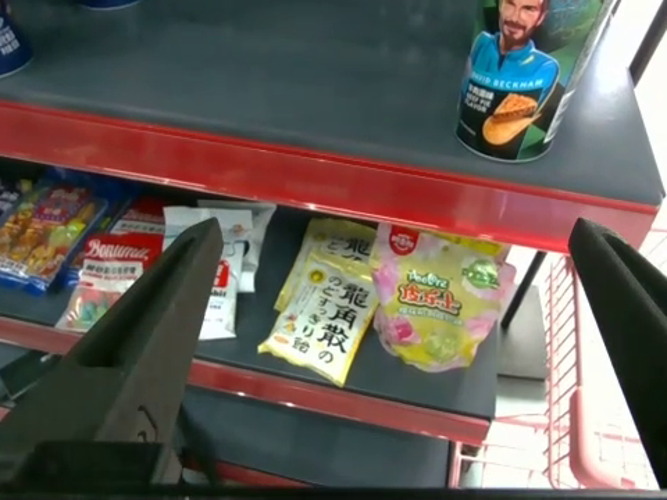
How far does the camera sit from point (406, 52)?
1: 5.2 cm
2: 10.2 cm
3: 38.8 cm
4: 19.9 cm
3
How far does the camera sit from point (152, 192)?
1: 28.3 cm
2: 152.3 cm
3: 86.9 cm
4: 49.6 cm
3
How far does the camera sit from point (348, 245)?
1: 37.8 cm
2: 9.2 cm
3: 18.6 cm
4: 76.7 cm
4
